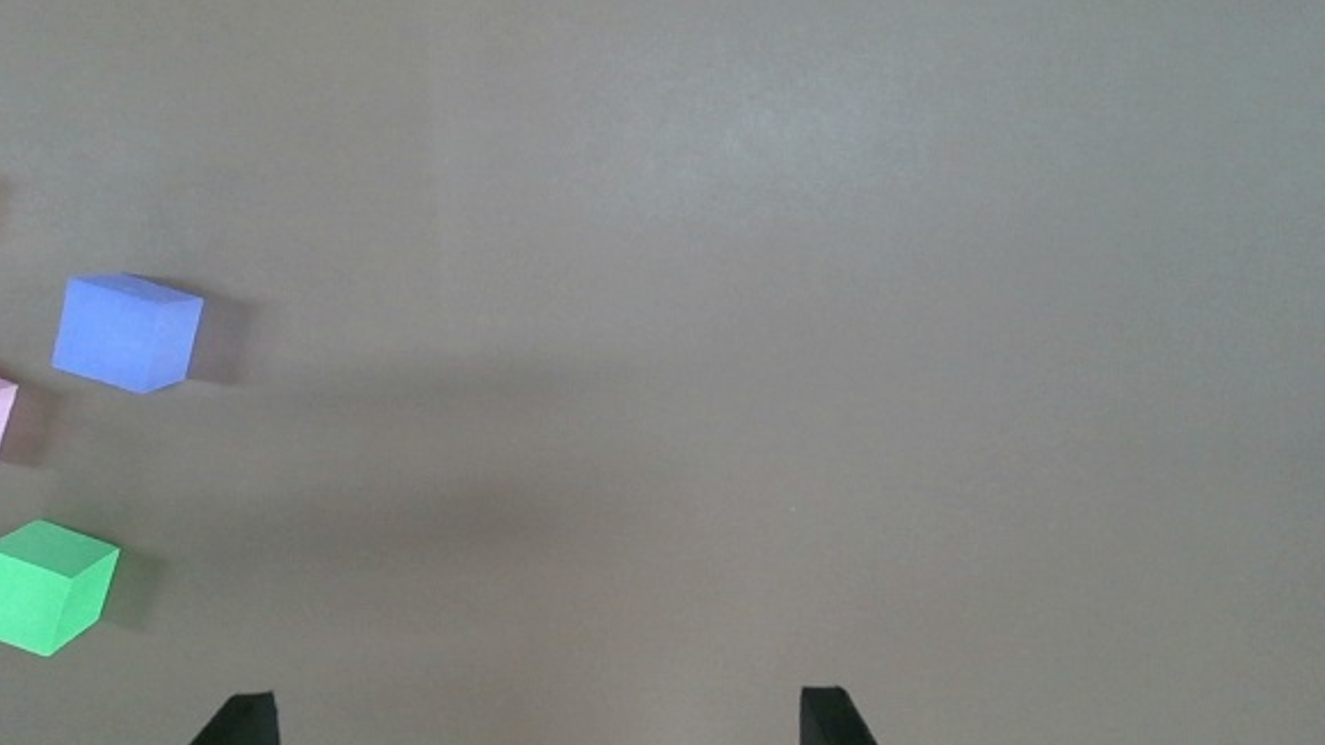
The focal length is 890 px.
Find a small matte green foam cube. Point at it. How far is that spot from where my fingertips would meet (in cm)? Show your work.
Where the fingertips would meet: at (541, 705), depth: about 16.4 cm
Small matte green foam cube: at (42, 579), depth: about 57.5 cm
Ahead = object depth - fingertip depth = 57.5 - 16.4 = 41.1 cm
Right of the fingertips: about -35.5 cm
Down from the fingertips: about 6.9 cm
Total distance = sqrt(ahead^2 + right^2 + down^2) = sqrt(41.1^2 + (-35.5)^2 + 6.9^2) = 54.7 cm
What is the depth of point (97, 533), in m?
0.635
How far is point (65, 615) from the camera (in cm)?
58.6
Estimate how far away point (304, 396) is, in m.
0.617
